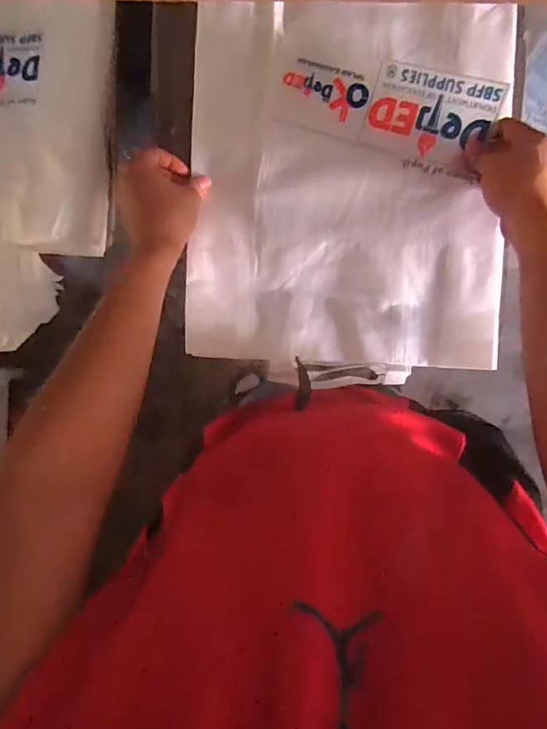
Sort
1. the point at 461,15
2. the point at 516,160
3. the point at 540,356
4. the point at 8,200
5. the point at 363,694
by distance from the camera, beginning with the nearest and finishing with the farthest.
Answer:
the point at 363,694
the point at 540,356
the point at 516,160
the point at 461,15
the point at 8,200

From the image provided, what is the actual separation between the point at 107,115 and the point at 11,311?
0.29m

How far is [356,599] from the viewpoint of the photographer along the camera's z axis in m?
0.22

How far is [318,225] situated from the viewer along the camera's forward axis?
509 millimetres

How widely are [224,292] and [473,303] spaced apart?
27.7 centimetres

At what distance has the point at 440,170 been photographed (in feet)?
1.61

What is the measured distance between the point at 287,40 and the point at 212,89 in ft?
0.31

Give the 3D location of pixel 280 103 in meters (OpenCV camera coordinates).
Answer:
(0.009, -0.286, 0.509)

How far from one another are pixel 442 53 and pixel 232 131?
241 mm

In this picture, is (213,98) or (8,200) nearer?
(213,98)

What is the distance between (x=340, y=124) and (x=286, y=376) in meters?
0.28

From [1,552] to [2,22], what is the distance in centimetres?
64.9

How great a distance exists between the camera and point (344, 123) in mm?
503

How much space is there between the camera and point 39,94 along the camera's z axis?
1.922 feet

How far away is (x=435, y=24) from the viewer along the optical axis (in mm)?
495

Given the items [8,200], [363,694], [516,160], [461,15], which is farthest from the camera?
[8,200]

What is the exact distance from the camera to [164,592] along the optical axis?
237 mm

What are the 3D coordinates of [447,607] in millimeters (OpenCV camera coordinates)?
(80, 112, 210)

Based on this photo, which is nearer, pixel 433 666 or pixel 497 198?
pixel 433 666

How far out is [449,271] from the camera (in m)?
0.51

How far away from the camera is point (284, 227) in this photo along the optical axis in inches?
20.33

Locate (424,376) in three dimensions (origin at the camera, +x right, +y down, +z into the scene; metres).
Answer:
(0.452, 0.037, 1.365)
